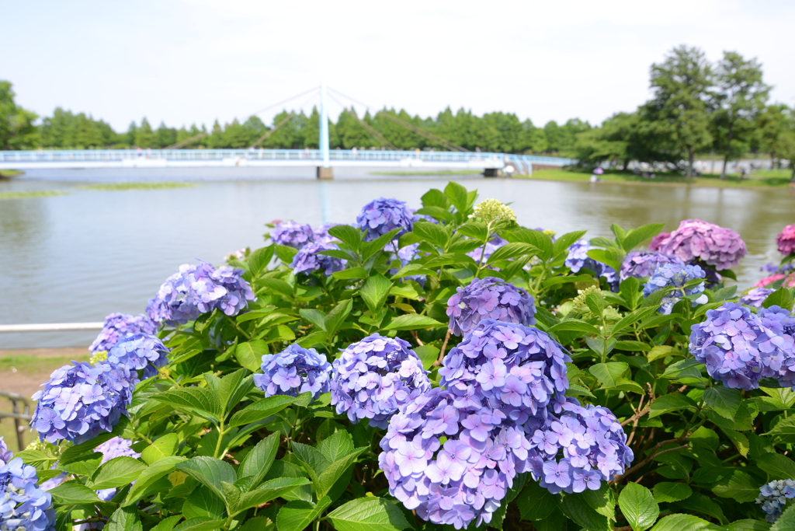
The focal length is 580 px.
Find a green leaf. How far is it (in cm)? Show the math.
Location: (268, 492)
Endpoints: (234, 506), (305, 477)
Apparent size = sqrt((305 - 234)^2 + (506 - 477)^2) = 77 px
True size ≈ 9.9 cm
Distance = focal length * true size / apparent size = 580 * 9.9 / 77 = 74.6 cm
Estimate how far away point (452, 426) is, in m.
0.751
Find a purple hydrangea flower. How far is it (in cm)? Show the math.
Location: (507, 367)
Endpoints: (445, 356), (567, 379)
Apparent size = sqrt((567 - 445)^2 + (379 - 356)^2) = 124 px
True size ≈ 16.1 cm
Distance = focal length * true size / apparent size = 580 * 16.1 / 124 = 75.3 cm
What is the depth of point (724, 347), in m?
0.770
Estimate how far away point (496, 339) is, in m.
0.755
